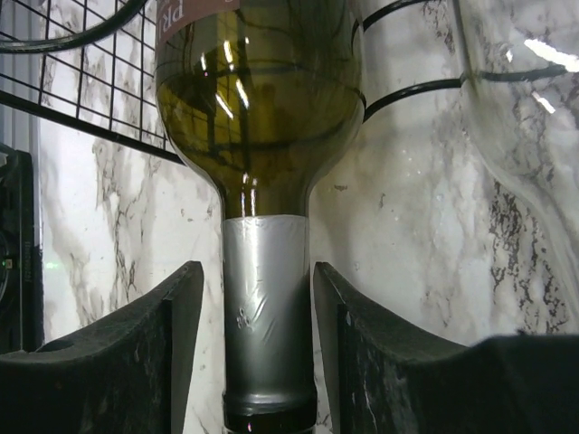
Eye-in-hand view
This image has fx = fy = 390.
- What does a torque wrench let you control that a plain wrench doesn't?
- how tightly a fastener is turned
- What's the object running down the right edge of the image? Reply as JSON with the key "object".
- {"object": "clear glass item, possibly a bottle"}
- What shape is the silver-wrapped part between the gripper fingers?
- a long, narrow cylinder
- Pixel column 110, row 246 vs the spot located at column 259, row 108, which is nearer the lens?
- the spot located at column 259, row 108
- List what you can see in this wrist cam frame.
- A green glass bottle with a silver neck wrap, a clear glass item, a black wire rack, two black gripper fingers and a marbled surface.
